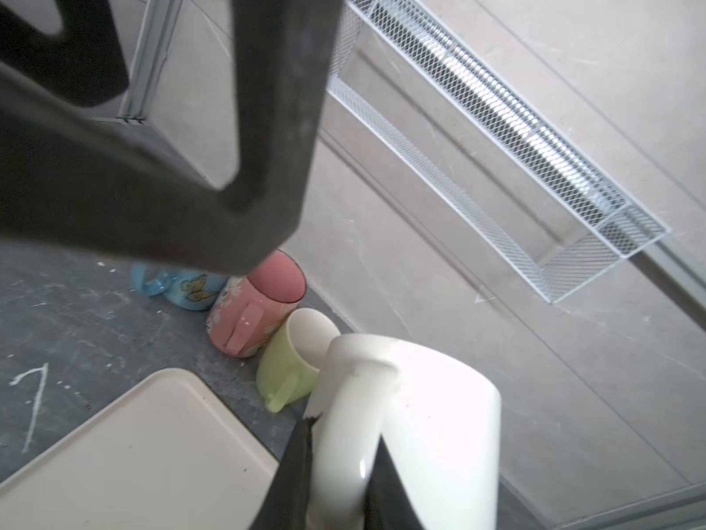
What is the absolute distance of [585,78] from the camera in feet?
1.307

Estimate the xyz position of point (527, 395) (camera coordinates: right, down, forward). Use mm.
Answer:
(312, 218, 542)

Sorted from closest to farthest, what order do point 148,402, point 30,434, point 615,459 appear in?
1. point 30,434
2. point 148,402
3. point 615,459

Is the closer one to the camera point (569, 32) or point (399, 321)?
point (569, 32)

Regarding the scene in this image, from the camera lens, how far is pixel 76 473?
0.228 m

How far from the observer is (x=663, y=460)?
505 millimetres

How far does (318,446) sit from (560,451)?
0.676 m

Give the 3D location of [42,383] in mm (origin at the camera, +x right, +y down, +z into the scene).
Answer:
(-274, 97, 250)

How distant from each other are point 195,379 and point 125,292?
0.442ft

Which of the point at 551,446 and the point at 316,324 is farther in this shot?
the point at 551,446

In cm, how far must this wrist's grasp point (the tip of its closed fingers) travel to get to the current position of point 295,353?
23.3

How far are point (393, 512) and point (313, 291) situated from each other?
1.773 feet

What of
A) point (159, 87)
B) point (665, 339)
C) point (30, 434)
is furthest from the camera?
point (159, 87)

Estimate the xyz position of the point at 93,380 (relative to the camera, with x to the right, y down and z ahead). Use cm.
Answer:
(-24.9, 10.3, 27.5)

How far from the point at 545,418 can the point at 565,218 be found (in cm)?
33.3

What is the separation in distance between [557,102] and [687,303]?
0.325 meters

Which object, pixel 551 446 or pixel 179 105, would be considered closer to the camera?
pixel 551 446

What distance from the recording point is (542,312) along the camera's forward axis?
0.498 meters

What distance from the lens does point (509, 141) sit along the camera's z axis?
395mm

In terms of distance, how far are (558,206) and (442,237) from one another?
0.168 metres

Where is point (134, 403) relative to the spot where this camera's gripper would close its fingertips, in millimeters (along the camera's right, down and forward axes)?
(-211, 75, 186)

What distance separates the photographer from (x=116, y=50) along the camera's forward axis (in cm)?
9.8

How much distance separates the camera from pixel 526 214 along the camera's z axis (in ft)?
1.544

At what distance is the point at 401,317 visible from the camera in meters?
0.571

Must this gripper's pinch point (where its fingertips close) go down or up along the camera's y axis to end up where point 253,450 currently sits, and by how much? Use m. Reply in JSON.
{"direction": "down", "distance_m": 0.139}

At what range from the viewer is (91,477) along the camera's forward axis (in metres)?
0.232

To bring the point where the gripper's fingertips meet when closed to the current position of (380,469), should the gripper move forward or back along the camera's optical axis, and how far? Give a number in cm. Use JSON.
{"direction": "back", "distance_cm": 3.1}
